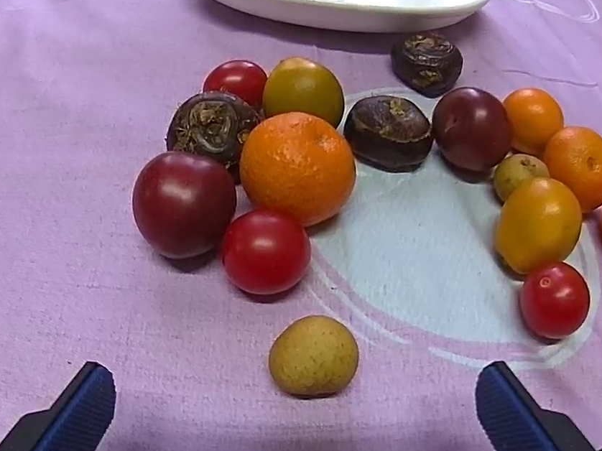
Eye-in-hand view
1. bigger irl: the small yellow-green fruit seen at (314,356) or the dark plum?
A) the small yellow-green fruit B) the dark plum
B) the dark plum
2. Getting the dark plum to the small yellow-green fruit seen at (314,356) means moving it which way on screen, right or left?
A) right B) left
A) right
3. Is the width of the cherry tomato seen at (264,252) shorter than 0.7 in?
A) No B) Yes
A) No
4. As seen in the frame, should the small yellow-green fruit seen at (314,356) be carried up or down to reach the dark plum?
A) up B) down
A) up
5. For the cherry tomato seen at (264,252) to reach the small yellow-green fruit seen at (314,356), which vertical direction in the image does it need to move?
A) up B) down
B) down
